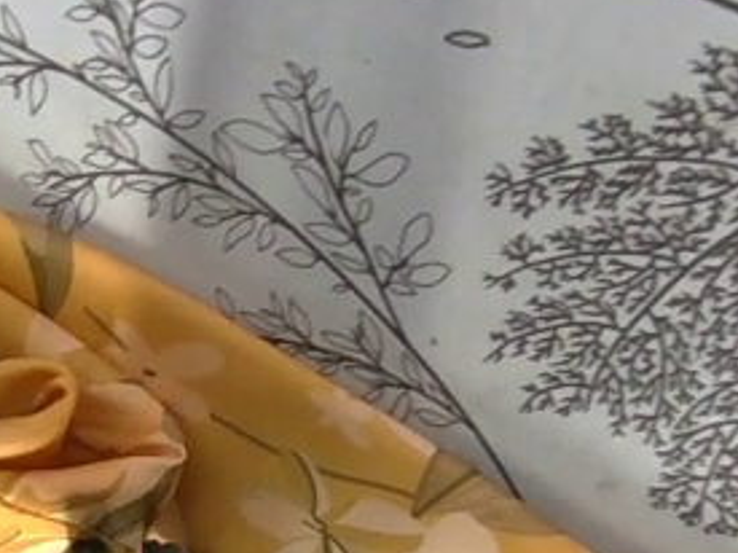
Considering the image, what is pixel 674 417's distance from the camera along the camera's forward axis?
12.6 cm

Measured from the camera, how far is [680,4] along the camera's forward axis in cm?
11.1

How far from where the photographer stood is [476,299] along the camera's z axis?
0.127m

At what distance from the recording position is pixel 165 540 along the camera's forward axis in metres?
0.138

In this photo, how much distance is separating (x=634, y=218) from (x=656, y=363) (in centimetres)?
1.5

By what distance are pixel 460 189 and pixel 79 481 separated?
52mm

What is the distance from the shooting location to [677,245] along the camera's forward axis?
119 mm

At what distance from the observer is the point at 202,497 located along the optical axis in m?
0.138

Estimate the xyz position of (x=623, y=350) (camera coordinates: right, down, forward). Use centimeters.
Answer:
(2.5, 0.8, 12.5)

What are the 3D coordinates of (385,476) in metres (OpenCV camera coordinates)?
(0.002, 0.023, 0.132)

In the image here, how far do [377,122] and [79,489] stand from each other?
0.051 meters

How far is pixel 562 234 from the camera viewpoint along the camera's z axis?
0.122m

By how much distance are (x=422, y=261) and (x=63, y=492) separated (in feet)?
0.153

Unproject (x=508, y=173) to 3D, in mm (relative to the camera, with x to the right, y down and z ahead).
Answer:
(13, -10, 121)

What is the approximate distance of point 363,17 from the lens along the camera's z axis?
0.391 ft

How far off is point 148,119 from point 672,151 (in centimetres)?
5.3

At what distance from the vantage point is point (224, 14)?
0.403ft

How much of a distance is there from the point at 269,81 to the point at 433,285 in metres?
0.027
